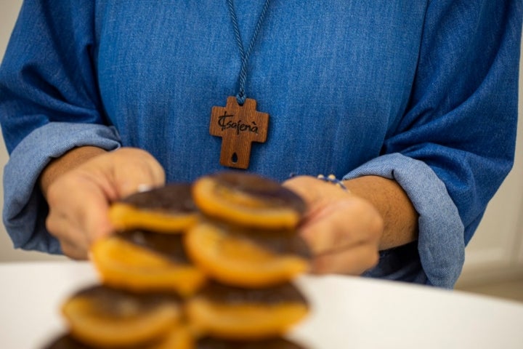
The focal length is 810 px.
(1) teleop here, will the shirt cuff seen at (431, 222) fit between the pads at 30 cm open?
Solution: Yes
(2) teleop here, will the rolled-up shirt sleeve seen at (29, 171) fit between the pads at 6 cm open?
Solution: No
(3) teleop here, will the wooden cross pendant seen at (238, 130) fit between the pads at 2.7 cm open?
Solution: No
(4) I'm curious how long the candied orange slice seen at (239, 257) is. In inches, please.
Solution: About 3.1 in
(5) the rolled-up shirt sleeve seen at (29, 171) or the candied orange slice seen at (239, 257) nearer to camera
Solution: The candied orange slice
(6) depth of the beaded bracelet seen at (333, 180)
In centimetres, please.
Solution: About 72.2 cm
